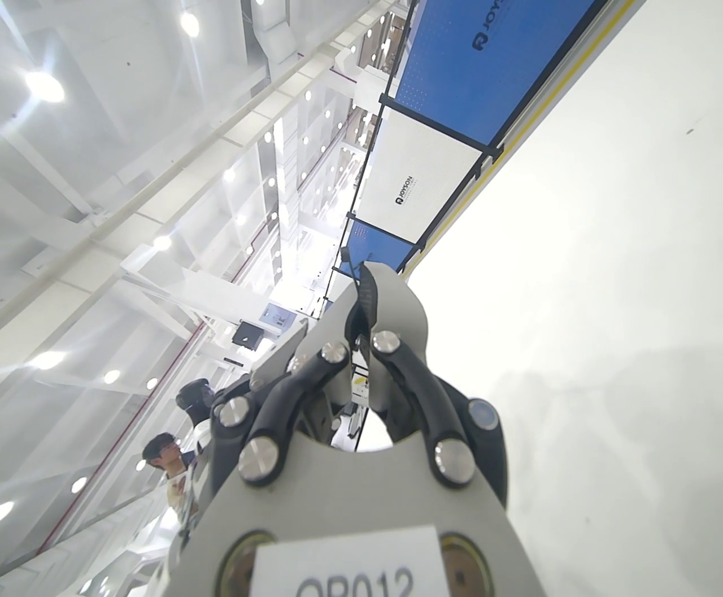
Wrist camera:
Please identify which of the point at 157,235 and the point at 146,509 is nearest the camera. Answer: the point at 157,235
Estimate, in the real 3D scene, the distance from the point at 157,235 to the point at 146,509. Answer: 665 centimeters
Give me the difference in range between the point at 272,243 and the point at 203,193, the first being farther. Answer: 293 centimeters
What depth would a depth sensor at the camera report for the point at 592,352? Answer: 17 centimeters
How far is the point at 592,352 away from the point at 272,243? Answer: 842 centimeters
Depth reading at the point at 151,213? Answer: 460 centimeters
